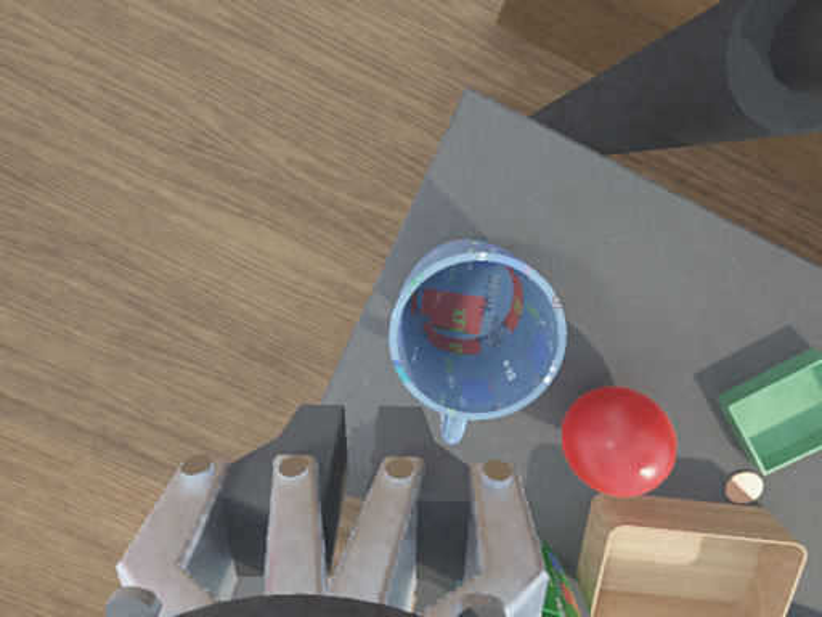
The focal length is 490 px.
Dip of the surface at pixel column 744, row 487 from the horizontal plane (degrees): 0
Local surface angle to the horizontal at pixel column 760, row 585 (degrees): 90
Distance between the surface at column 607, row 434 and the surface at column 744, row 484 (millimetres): 150
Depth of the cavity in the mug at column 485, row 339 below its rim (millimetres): 94
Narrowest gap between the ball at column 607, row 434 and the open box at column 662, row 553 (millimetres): 29
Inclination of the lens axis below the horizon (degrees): 75
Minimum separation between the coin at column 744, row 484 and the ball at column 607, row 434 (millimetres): 78
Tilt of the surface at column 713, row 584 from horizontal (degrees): 0
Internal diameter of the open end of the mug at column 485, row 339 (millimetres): 75
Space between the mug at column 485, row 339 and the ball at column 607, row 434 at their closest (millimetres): 57
